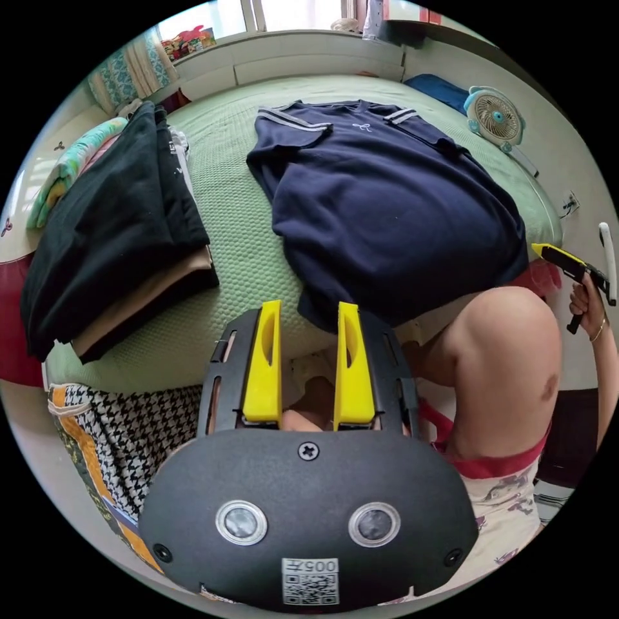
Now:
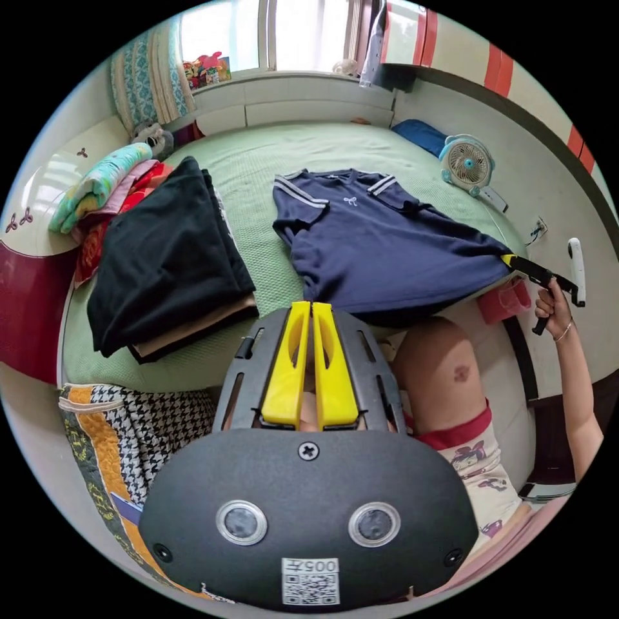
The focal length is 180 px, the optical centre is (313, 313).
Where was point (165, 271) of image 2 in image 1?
[76, 234]
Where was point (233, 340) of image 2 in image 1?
[183, 327]
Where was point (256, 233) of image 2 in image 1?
[226, 169]
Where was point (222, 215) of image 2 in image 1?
[174, 149]
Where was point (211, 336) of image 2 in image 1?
[156, 320]
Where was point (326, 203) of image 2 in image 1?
[328, 126]
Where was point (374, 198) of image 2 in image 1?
[394, 126]
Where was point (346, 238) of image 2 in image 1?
[360, 165]
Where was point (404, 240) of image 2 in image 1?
[443, 176]
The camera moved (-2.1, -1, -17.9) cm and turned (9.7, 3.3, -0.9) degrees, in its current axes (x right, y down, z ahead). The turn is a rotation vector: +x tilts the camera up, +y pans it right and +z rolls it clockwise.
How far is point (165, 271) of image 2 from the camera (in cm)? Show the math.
In image 1: (76, 234)
Lens distortion: too large to triangulate
Depth ≈ 25.8 cm
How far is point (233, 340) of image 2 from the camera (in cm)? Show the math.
In image 1: (183, 327)
Lens distortion: too large to triangulate
Depth ≈ 38.9 cm
